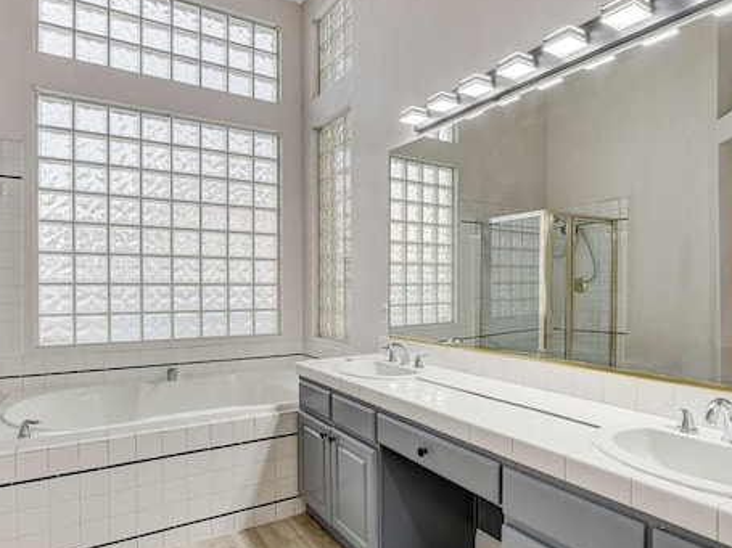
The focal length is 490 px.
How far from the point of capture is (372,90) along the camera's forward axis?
2.95 metres

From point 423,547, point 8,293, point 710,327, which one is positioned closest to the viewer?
point 710,327

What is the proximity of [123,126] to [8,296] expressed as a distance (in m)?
1.26

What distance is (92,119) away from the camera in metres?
3.12

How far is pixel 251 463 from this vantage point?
241 centimetres

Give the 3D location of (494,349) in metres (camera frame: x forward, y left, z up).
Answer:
(2.05, -0.54, -0.32)

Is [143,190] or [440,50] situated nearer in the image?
[440,50]

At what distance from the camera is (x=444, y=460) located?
59.2 inches

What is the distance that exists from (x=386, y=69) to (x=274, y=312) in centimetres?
190

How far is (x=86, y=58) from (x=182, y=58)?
1.99 feet

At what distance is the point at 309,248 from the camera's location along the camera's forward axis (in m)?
3.74

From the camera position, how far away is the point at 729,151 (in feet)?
4.30

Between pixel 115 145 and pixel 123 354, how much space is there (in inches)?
53.4

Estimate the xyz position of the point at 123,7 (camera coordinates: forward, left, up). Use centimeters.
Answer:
(326, 160, 175)

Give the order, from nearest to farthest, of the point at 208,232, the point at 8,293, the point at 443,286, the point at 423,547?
the point at 423,547 → the point at 443,286 → the point at 8,293 → the point at 208,232

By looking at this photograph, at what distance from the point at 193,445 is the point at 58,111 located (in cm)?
223

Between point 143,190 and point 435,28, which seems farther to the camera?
point 143,190

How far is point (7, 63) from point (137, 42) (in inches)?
30.7

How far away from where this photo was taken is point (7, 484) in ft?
6.24

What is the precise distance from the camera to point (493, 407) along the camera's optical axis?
5.16 ft

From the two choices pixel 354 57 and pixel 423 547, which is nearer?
pixel 423 547

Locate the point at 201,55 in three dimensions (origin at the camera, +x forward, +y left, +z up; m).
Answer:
(3.52, 1.17, 1.55)

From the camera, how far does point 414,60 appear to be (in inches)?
101
